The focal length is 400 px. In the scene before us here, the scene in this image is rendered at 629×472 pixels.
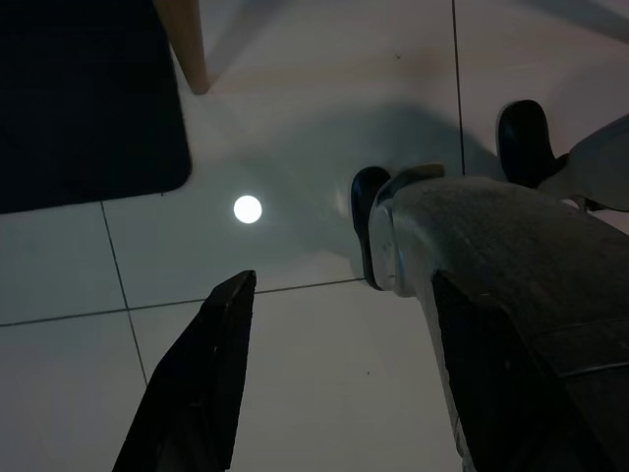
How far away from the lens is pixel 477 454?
0.274ft

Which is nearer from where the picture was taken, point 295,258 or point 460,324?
point 460,324

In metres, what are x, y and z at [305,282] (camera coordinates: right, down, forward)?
(-0.009, 0.072, 0.621)

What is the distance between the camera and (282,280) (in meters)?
0.62

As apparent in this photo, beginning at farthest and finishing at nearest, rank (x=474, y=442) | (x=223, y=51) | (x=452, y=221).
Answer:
(x=223, y=51)
(x=452, y=221)
(x=474, y=442)

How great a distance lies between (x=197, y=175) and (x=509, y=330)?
562 mm

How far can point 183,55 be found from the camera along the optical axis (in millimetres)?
392

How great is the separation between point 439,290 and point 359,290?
1.727ft

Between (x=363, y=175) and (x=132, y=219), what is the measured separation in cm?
35.7

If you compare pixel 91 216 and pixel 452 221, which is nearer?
pixel 452 221

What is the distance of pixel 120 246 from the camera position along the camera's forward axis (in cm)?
60.5

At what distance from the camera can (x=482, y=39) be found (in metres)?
0.57

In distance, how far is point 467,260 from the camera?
14.9 centimetres

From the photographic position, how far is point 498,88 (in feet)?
1.90

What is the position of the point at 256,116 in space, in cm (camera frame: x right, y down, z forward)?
(-8.1, -17.9, 57.3)

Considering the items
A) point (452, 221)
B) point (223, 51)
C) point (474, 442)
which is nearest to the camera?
point (474, 442)

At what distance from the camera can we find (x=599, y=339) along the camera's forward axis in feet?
0.35

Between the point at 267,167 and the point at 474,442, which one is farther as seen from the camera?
the point at 267,167

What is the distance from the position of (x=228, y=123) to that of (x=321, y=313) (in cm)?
32.7

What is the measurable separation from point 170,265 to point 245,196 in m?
0.16

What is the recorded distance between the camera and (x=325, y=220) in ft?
1.98

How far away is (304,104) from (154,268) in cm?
34.2

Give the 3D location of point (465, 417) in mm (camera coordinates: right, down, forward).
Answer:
(36, 42, 90)
